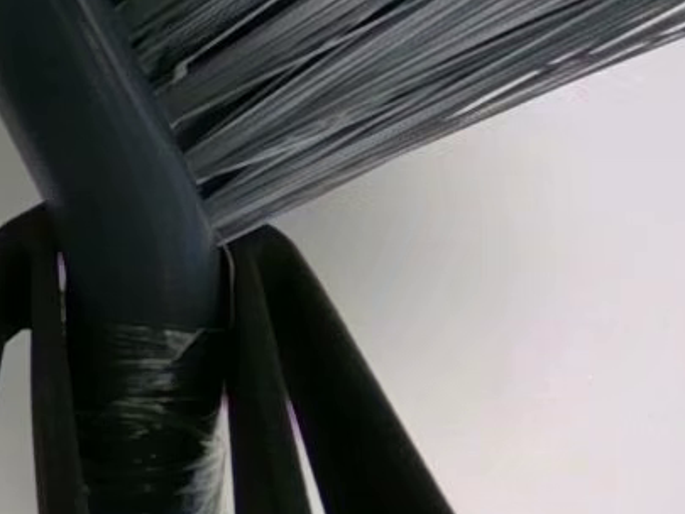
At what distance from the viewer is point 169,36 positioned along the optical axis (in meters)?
0.113

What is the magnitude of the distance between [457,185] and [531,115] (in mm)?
23

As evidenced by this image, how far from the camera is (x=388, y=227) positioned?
0.253m

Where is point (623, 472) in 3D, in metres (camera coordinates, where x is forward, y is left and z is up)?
(0.253, -0.057, -0.046)

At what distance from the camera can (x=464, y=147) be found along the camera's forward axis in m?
0.258

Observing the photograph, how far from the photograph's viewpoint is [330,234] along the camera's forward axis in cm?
25.0

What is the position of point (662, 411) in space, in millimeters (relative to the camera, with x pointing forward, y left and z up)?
(256, -66, -34)

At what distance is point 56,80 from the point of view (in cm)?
10.2

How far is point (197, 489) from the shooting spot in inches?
4.50

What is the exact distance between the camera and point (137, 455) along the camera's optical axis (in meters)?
0.112

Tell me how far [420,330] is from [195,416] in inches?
5.58

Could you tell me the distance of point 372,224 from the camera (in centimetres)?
25.2

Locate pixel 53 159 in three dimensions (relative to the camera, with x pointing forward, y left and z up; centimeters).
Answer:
(10.4, 2.8, 1.0)

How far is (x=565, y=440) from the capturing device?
0.252m
